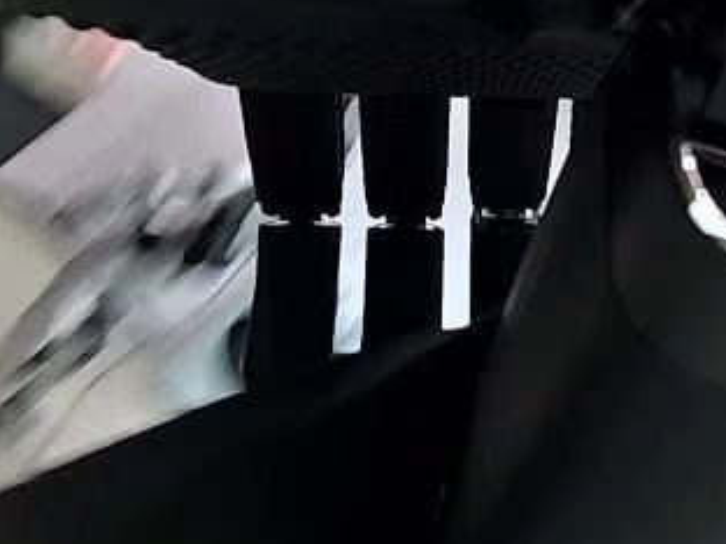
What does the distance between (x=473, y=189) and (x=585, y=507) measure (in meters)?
0.081

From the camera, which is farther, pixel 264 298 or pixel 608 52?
pixel 264 298

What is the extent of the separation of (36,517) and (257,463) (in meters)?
0.025

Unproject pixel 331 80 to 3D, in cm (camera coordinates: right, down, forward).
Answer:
(-0.4, -2.7, 9.9)

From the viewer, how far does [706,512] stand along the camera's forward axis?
2.60 inches

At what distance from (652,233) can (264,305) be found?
0.287ft

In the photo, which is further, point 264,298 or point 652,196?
point 264,298

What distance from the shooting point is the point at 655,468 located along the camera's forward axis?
0.212 feet

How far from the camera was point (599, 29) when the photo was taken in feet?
0.206

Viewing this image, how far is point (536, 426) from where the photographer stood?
0.235 feet

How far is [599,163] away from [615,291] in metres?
0.012

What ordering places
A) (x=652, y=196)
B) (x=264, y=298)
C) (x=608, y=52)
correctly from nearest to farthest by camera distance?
(x=652, y=196)
(x=608, y=52)
(x=264, y=298)

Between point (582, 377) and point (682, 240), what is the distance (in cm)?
1.8

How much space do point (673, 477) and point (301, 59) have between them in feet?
0.217

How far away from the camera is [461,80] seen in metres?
0.094

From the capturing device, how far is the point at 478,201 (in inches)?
5.54

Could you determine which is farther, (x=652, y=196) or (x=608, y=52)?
(x=608, y=52)

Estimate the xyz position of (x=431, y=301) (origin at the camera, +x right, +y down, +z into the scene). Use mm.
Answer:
(14, 6, 137)

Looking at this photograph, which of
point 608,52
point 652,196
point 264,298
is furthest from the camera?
point 264,298

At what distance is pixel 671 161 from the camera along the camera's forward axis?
0.055 metres

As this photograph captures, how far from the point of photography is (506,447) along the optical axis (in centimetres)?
7.6

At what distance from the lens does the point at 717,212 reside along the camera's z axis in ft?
0.173

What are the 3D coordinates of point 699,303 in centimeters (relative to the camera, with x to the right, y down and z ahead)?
(2.8, 0.3, 5.5)
